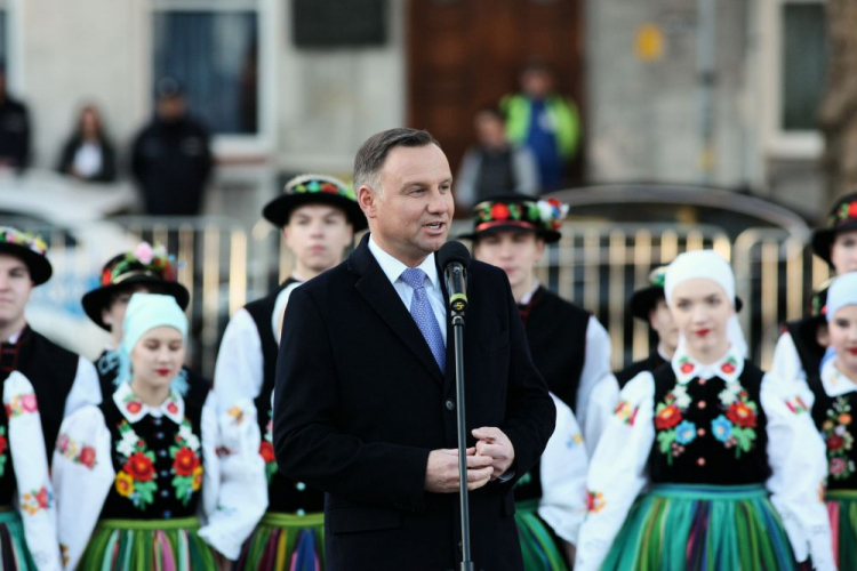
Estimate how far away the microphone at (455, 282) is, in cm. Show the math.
Edge pixels: (460, 242), (455, 315)
Actual span across the view ≈ 20.4 cm
Span in pixels = √((460 - 455)² + (315 - 242)²) = 73 px
Focal length ≈ 3470 px
Depth = focal length · actual span / span in pixels = 3470 · 20.4 / 73 = 969.7 cm
